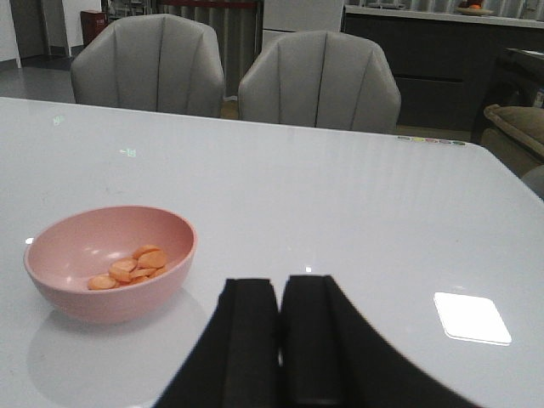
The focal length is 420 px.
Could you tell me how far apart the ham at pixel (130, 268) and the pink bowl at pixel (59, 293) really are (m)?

0.090 metres

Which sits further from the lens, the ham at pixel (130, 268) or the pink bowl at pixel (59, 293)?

The ham

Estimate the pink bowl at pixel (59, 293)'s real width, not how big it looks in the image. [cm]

12.3 centimetres

